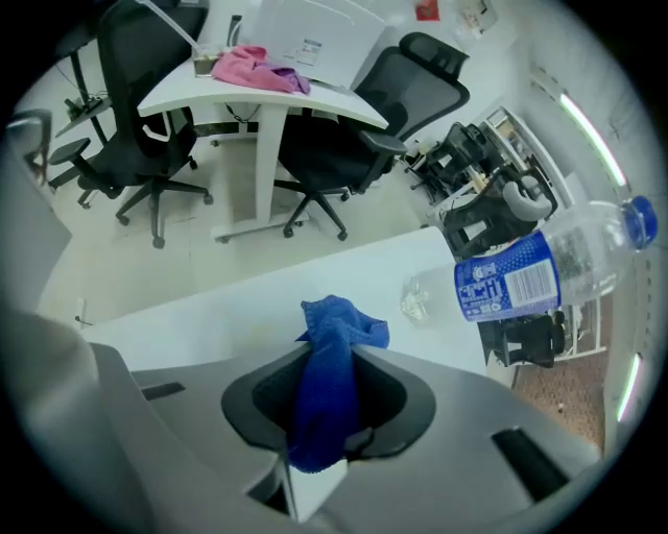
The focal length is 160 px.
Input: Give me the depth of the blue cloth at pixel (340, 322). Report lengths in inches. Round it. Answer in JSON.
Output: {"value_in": 4}
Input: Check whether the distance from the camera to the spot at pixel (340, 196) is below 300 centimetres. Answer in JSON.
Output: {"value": true}
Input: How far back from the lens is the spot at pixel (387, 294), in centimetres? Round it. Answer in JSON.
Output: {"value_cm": 16}
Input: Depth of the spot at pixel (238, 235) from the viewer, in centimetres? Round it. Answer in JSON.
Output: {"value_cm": 84}
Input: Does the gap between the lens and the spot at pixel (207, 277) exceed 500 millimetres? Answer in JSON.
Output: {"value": true}
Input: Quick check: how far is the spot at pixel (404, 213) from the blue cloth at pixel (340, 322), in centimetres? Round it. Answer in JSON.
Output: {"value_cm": 184}
